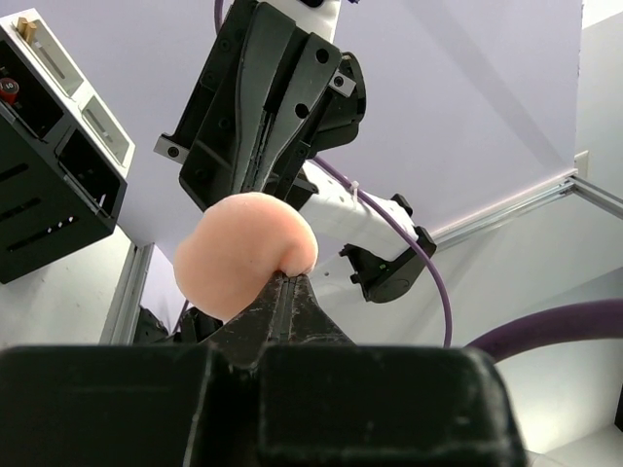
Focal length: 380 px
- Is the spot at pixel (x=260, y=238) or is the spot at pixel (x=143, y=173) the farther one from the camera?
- The spot at pixel (x=143, y=173)
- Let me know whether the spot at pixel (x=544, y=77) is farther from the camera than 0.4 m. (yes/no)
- Yes
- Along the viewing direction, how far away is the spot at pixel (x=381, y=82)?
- Approx. 0.694 m
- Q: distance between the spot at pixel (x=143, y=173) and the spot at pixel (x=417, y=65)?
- Approx. 0.537 m
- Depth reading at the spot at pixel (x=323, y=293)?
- Approx. 0.526 m
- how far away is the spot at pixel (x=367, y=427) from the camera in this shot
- Approx. 0.030 m
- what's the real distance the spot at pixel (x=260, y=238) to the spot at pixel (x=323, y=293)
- Approx. 0.394 m
